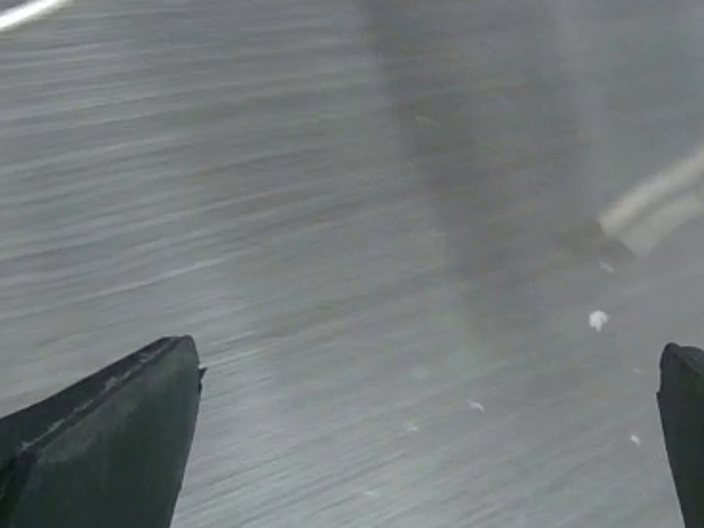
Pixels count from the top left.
I want to know how far point column 379, row 220 is from the camera.
a: 65.0 cm b: 117.2 cm c: 20.0 cm d: 36.1 cm
d
I want to know how far point column 236, row 121 is from the camera.
a: 16.3 cm b: 34.0 cm
b
I want to know how far point column 328, row 169 is from the camera.
a: 87.3 cm b: 35.4 cm c: 137.0 cm d: 55.6 cm
b
I want to know how far point column 435, row 486 is from the camera.
a: 21.7 cm b: 35.5 cm c: 95.0 cm d: 58.0 cm
b
I want to know how far point column 270, row 73 is from the camera.
a: 34.9 cm b: 60.0 cm
a
I want to know how far point column 375, row 389 is from the camera.
a: 52.5 cm b: 23.3 cm c: 15.5 cm d: 35.0 cm
d
